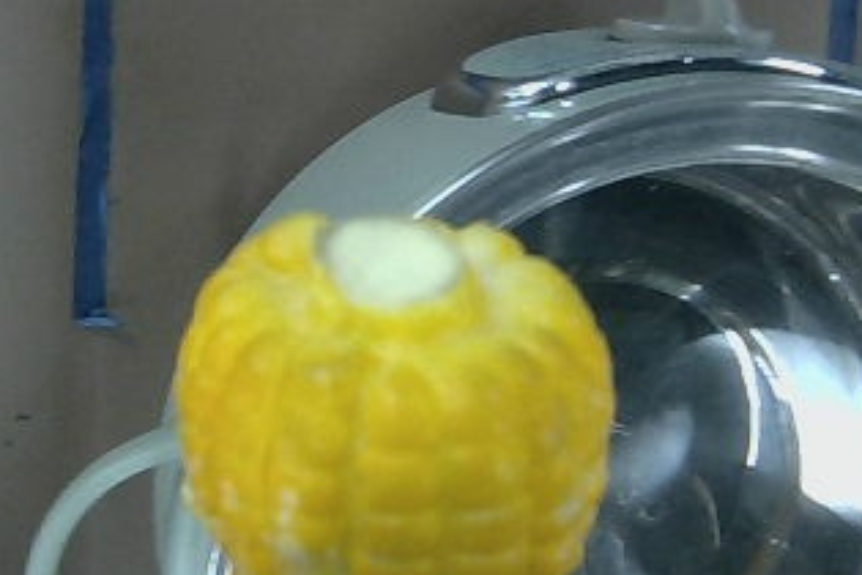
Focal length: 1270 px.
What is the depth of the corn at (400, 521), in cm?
12.9
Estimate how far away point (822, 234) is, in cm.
33.0
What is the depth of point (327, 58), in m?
0.398
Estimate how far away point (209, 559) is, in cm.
28.9
